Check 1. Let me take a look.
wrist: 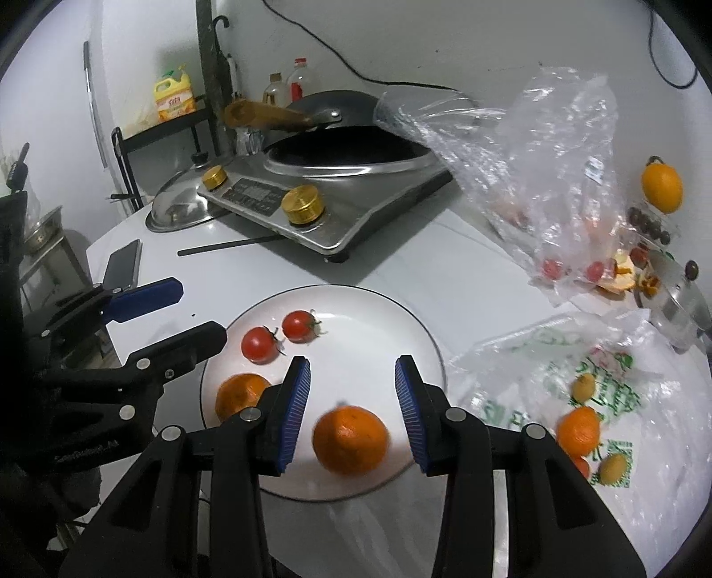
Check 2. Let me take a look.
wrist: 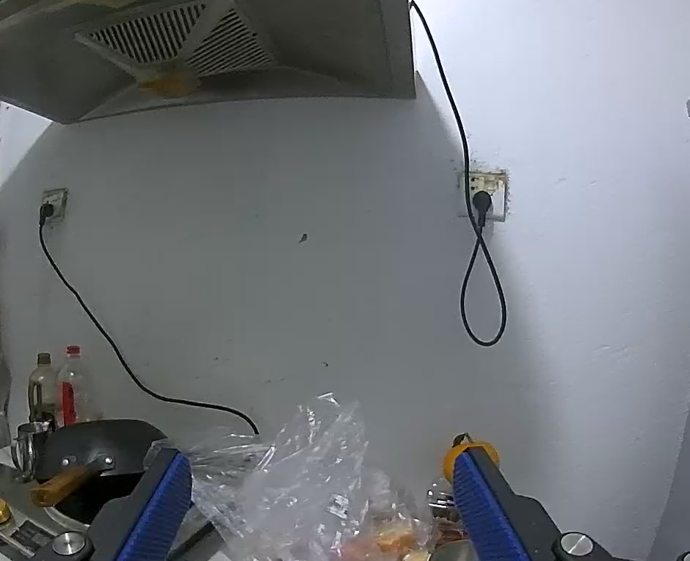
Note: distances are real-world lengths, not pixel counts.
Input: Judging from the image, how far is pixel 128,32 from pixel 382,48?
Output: About 17.4 inches apart.
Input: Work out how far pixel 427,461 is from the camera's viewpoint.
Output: Maybe 31.6 inches.
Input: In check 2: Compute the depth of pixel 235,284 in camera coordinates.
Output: Estimated at 34.7 inches.
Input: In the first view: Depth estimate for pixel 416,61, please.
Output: About 17.3 inches.
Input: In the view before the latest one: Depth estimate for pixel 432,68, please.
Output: Somewhere near 17.1 inches.
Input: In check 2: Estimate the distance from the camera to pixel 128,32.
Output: I'd say 25.7 inches.
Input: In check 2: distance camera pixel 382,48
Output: It's roughly 26.1 inches from the lens.
